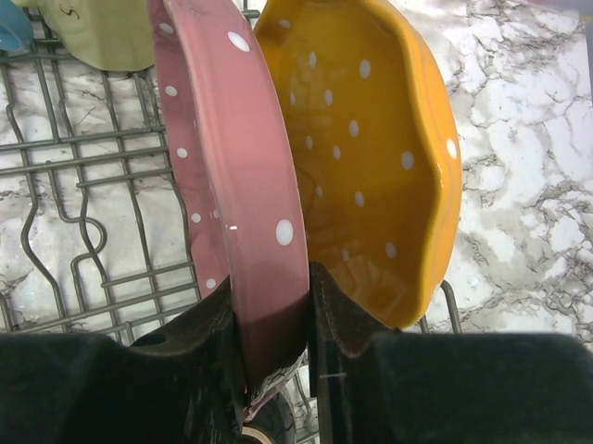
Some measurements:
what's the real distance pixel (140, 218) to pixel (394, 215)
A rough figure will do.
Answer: About 184 millimeters.
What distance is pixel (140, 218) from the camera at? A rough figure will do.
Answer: About 255 millimeters.
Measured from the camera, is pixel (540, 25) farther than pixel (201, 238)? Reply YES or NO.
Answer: YES.
